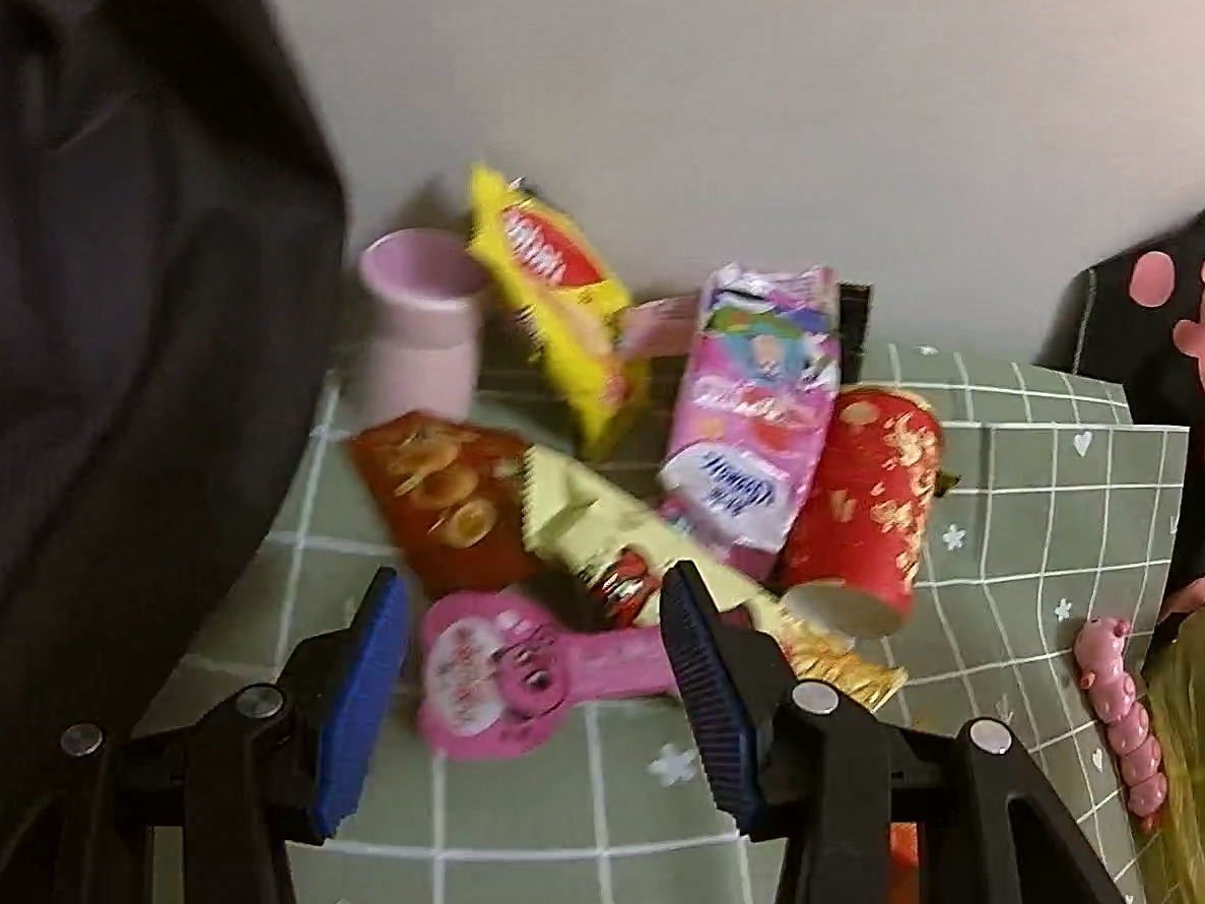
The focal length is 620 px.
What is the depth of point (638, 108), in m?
0.215
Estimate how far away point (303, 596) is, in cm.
18.8
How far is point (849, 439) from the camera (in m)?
0.217
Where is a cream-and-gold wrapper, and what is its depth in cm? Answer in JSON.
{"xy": [599, 516], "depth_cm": 18.4}
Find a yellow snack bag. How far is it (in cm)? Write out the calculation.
Position in the image: (548, 303)
Endpoints: (489, 168), (630, 410)
Apparent size = √((630 - 489)² + (410 - 168)²) = 280 px
Physical size ≈ 10.9 cm
Depth = focal length × physical size / apparent size = 620 × 10.9 / 280 = 24.1 cm
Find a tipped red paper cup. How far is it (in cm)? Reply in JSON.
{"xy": [873, 516], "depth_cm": 19.8}
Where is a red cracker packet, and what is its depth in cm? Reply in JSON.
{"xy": [447, 506], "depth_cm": 20.5}
